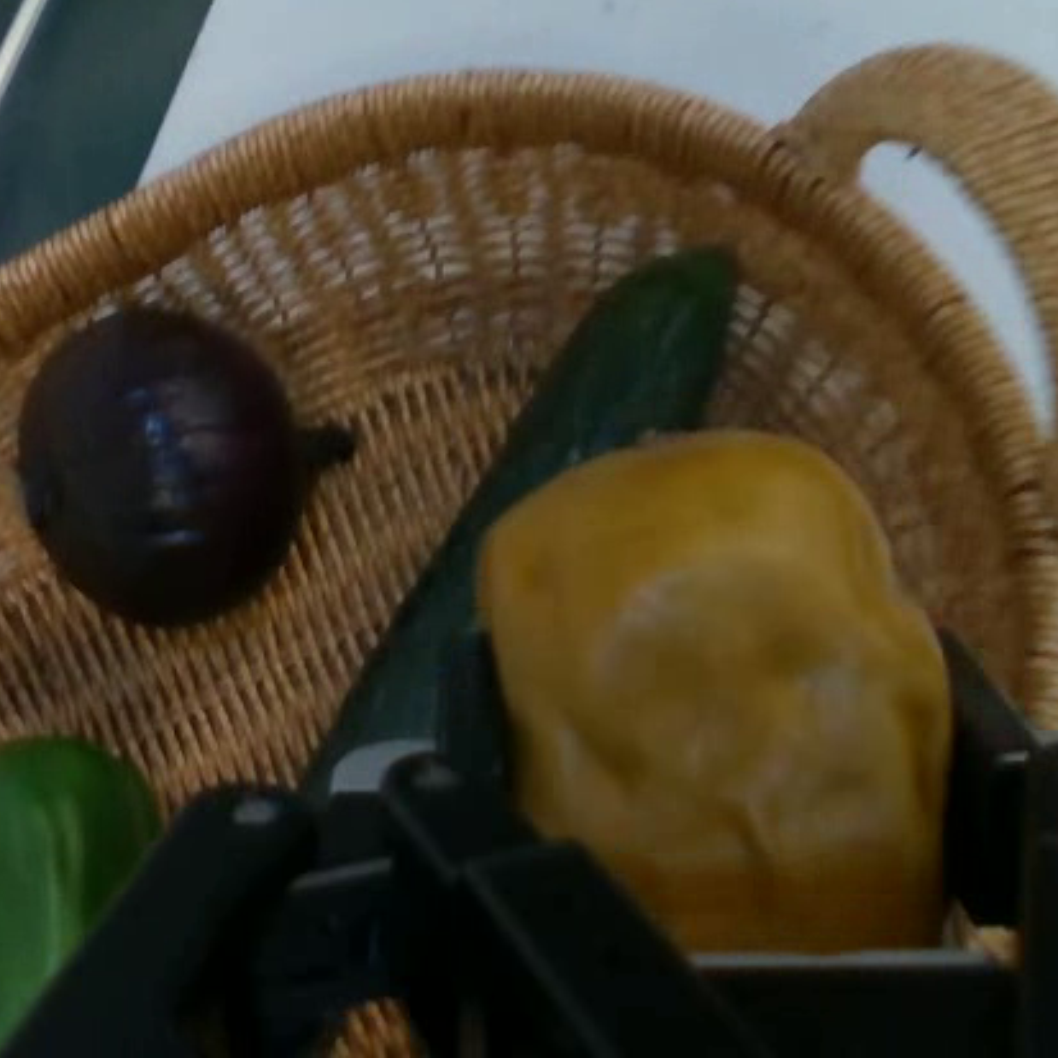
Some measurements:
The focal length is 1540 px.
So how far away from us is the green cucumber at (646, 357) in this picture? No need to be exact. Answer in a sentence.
The range from the camera to the green cucumber at (646, 357) is 14 in.
